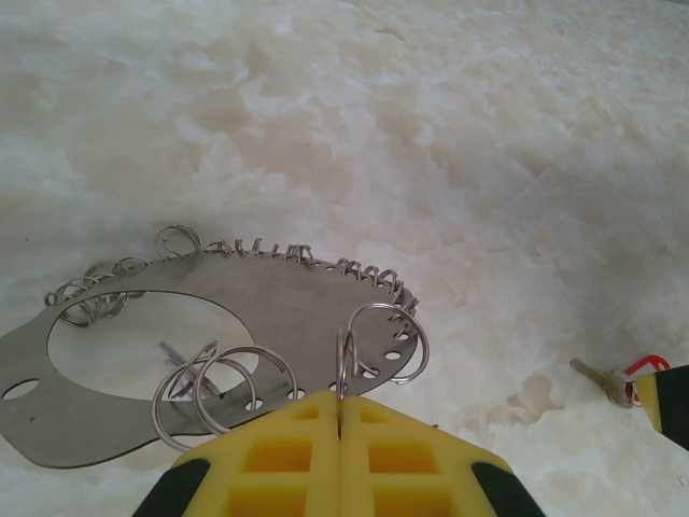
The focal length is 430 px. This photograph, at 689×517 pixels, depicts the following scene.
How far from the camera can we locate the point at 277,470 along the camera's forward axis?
0.074 m

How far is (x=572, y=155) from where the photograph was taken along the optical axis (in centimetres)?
38.2

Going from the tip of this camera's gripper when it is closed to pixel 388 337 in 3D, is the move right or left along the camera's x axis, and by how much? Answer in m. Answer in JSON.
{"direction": "right", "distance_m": 0.029}

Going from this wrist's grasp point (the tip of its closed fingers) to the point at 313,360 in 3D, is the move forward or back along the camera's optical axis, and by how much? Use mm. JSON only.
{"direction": "forward", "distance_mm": 129}

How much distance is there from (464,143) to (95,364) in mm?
297

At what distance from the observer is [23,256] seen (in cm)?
20.7

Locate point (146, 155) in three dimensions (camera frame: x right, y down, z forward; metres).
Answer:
(-0.112, -0.063, 0.248)

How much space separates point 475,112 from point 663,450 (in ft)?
0.951

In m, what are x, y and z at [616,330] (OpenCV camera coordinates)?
(0.214, 0.052, 0.321)

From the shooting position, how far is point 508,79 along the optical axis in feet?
1.291

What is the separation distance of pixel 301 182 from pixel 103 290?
0.132m

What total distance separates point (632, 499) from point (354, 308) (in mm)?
221

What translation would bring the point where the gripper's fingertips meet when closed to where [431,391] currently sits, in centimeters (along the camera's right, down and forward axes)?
(5.5, 4.3, 15.9)

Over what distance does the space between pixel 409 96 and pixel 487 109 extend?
0.077 m

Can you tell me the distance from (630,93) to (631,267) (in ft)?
0.748

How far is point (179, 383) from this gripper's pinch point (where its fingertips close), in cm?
14.1

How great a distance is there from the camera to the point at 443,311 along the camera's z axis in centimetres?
27.6

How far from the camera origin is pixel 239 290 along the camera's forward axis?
0.234 metres

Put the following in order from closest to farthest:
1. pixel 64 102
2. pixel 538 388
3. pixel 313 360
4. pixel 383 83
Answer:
pixel 313 360 → pixel 64 102 → pixel 538 388 → pixel 383 83

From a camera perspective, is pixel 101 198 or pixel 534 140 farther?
pixel 534 140

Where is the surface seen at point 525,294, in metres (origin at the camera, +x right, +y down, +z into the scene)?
(0.136, 0.023, 0.304)

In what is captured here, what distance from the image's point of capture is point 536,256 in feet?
1.054

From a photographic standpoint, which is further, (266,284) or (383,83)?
(383,83)

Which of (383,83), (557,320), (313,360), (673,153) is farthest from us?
(673,153)

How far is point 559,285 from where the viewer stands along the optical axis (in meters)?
0.319

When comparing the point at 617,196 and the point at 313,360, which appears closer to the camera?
the point at 313,360

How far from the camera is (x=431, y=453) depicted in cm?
6.8
